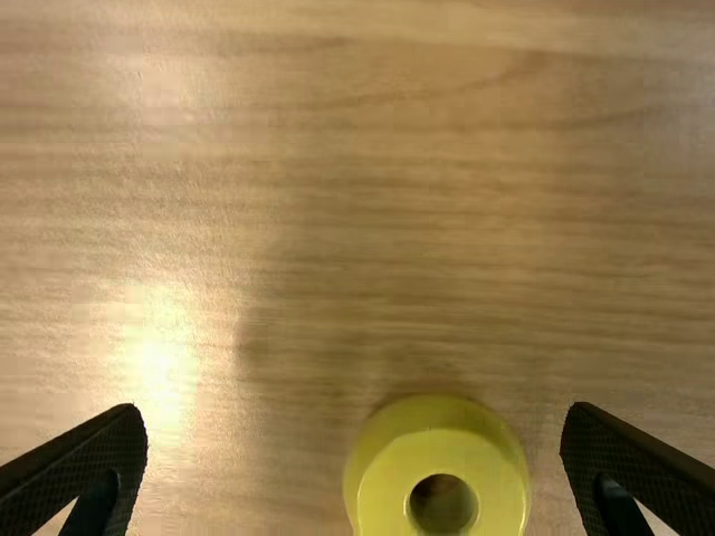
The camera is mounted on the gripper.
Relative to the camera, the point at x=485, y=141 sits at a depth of 11.7 cm.
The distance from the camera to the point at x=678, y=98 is 11.5 cm.
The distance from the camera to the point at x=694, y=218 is 11.8 cm.
